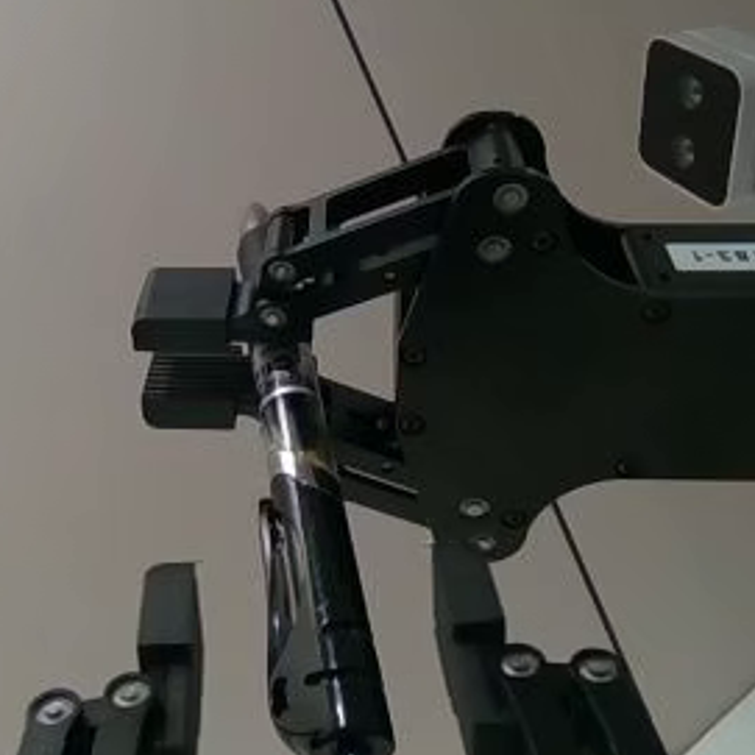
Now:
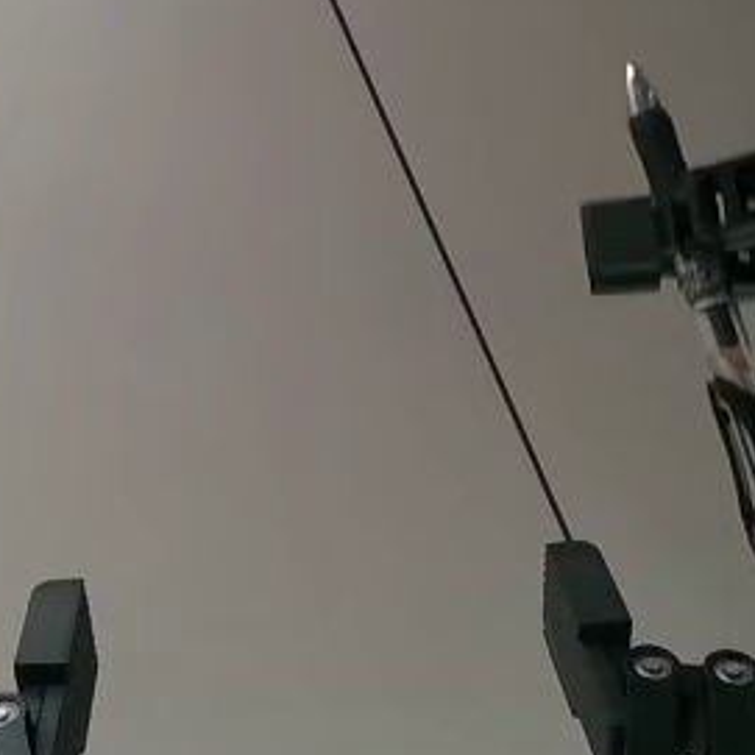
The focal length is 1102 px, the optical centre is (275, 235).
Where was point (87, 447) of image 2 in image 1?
[85, 441]
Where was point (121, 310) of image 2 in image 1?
[118, 305]
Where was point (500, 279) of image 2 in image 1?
hidden
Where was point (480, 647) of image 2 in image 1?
hidden
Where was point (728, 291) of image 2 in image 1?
moved
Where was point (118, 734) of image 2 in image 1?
hidden
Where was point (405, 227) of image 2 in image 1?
hidden
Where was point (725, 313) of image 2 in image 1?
moved
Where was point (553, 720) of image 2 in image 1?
hidden
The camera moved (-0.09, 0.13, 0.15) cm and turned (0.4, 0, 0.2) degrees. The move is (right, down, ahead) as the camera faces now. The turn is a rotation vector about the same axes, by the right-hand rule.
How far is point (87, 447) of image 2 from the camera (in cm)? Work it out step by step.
In image 1: (85, 441)
Lens distortion: small
Corrected for the turn = (85, 441) rotated by (-0.4, 0, -0.2) degrees = (85, 450)
Shift in y = 450 - 447 = 3 px, too small to triangulate
Depth by eye ≈ 46.8 cm
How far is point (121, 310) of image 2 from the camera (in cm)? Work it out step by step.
In image 1: (118, 305)
Lens distortion: small
Corrected for the turn = (118, 305) rotated by (-0.4, 0, -0.2) degrees = (118, 313)
Shift in x = 118 - 121 = -3 px, too small to triangulate
Depth by eye ≈ 49.1 cm
